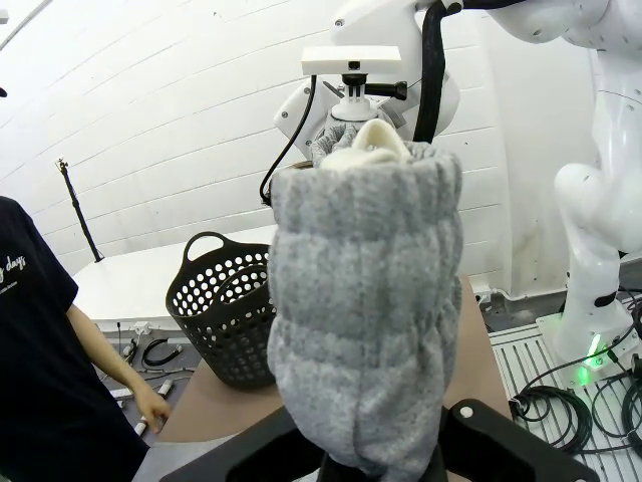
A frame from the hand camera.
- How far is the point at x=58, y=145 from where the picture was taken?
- 182.0 centimetres
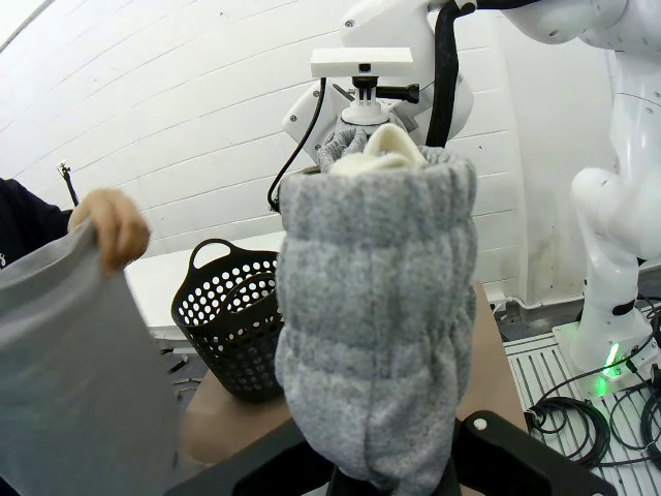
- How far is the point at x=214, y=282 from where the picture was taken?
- 76.8 centimetres
